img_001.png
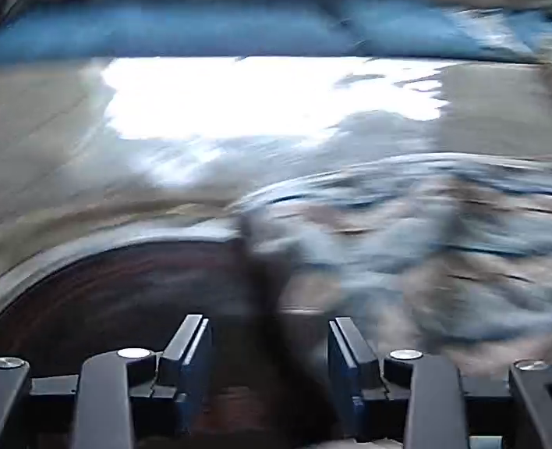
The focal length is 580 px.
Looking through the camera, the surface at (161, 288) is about 27.1 centimetres away.
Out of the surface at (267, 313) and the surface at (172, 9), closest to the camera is the surface at (267, 313).
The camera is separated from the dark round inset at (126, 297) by 26.5 centimetres.
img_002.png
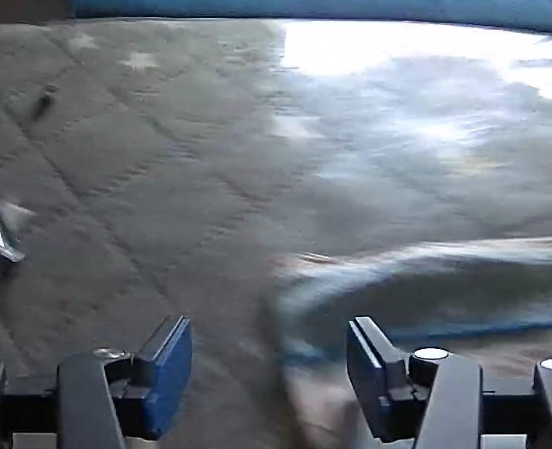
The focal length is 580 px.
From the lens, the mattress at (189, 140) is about 26.6 centimetres away.
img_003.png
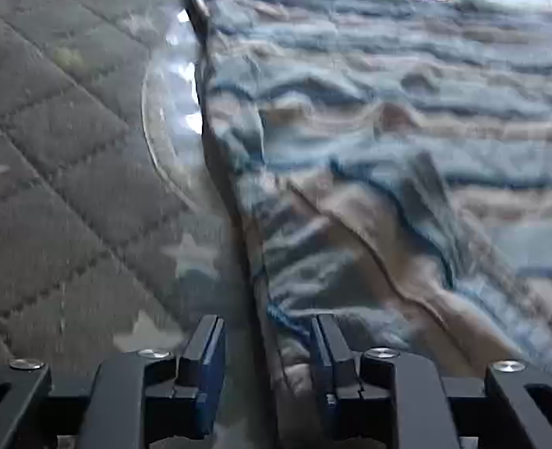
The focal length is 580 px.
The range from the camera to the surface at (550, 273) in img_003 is 22.7 centimetres.
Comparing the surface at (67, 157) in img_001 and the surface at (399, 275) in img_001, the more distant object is the surface at (67, 157) in img_001.
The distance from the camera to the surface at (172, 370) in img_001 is 10.7 centimetres.
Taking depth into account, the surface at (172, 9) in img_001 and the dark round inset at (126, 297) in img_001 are 132.7 centimetres apart.
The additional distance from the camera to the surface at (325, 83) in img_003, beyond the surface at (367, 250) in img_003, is 10.7 centimetres.
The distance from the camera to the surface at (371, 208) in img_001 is 32.5 centimetres.
